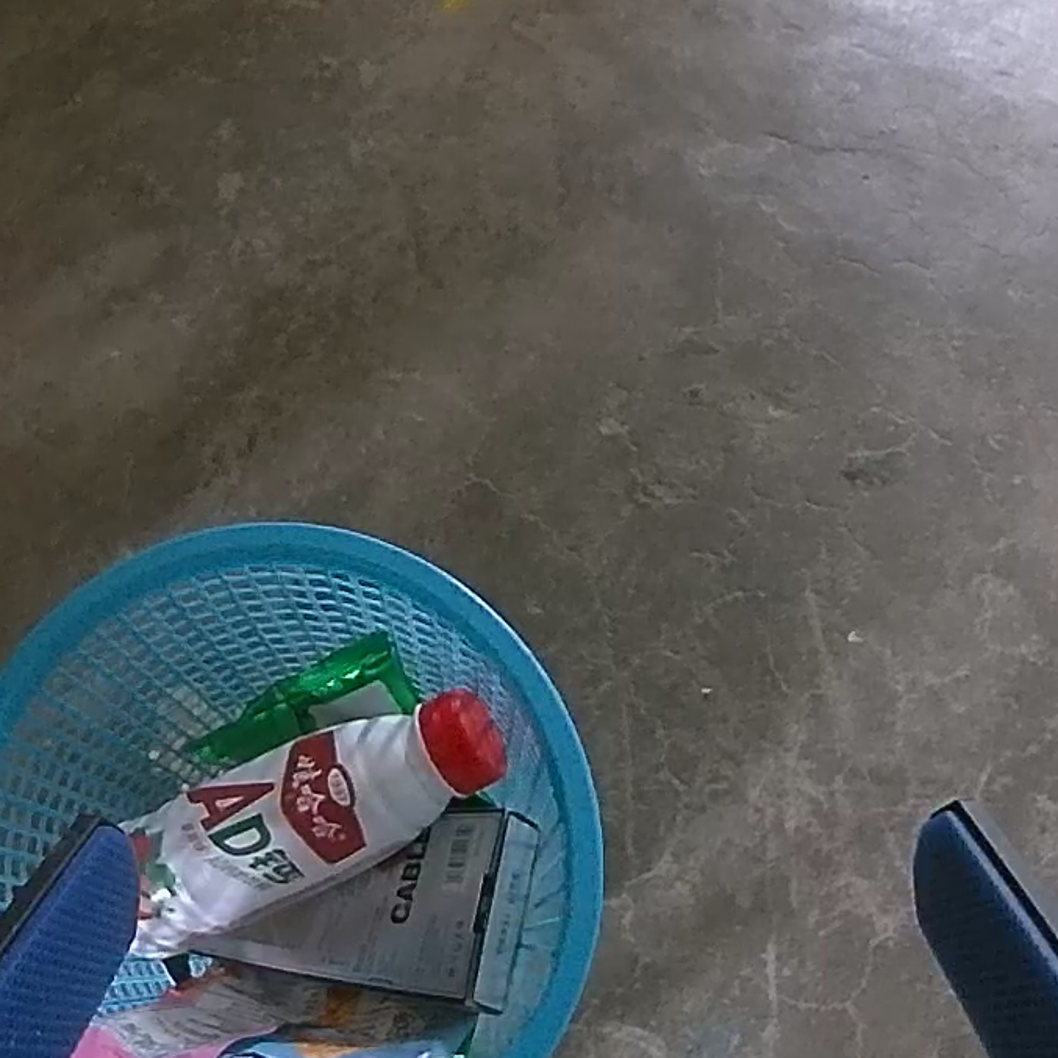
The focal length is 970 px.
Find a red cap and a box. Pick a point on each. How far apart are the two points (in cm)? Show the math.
Red cap: at (455, 727), depth ≈ 34.5 cm
Box: at (430, 925), depth ≈ 34.6 cm
Difference across the image ≈ 7.9 cm
Depth difference = 34.6 - 34.5 = 0.1 cm
Distance = √(difference across the image² + depth difference²) = √(7.9² + 0.1²) = 7.9 cm
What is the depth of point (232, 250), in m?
0.702
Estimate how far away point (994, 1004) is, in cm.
8.9
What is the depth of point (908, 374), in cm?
60.8
